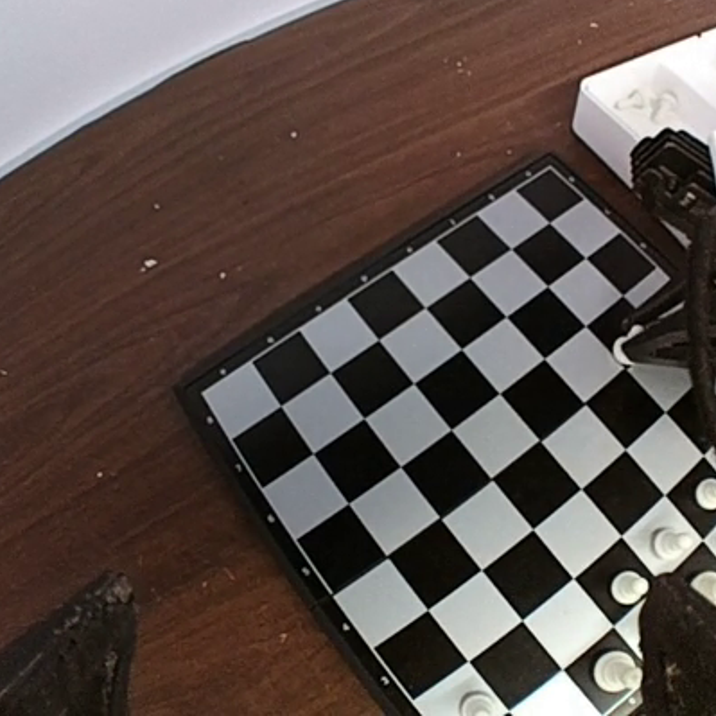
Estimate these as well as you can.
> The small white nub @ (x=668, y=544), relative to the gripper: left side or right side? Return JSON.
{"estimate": "right"}
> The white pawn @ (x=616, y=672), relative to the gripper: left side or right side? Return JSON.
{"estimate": "right"}
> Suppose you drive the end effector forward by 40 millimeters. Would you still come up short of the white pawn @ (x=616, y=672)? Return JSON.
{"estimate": true}
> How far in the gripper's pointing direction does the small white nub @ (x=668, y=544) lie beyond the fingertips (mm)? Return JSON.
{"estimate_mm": 119}
